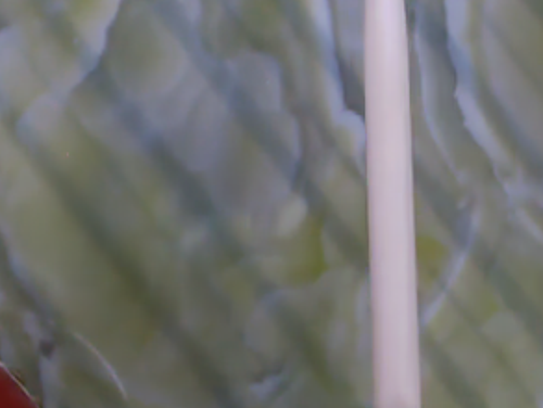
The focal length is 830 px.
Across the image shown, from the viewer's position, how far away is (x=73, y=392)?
36.9 centimetres

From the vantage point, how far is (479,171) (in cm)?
32.8

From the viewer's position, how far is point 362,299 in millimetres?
340

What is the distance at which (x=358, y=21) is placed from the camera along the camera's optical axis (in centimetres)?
33.9

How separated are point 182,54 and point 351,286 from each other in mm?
118

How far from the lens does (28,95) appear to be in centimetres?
37.1

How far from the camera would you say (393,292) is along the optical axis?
0.560ft

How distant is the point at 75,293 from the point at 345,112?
137mm

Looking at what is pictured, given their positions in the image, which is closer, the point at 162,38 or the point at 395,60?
the point at 395,60

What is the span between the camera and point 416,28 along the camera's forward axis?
334 mm

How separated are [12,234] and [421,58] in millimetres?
187

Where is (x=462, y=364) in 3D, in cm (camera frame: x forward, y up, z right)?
(33.1, -6.5, 7.7)

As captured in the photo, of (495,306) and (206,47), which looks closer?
(495,306)

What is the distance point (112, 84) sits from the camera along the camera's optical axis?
1.190 feet

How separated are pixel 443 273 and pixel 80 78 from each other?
17.1 cm

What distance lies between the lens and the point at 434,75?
0.332 m

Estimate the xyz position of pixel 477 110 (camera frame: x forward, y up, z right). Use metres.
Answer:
(0.328, 0.038, 0.082)

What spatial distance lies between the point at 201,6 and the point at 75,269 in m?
0.121

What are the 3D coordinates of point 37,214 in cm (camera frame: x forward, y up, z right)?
(37.1, -0.4, -9.6)

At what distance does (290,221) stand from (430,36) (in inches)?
3.72

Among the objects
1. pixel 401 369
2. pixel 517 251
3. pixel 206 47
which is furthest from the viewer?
pixel 206 47

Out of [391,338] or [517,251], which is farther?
[517,251]

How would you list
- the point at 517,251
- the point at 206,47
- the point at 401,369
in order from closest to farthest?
the point at 401,369 → the point at 517,251 → the point at 206,47
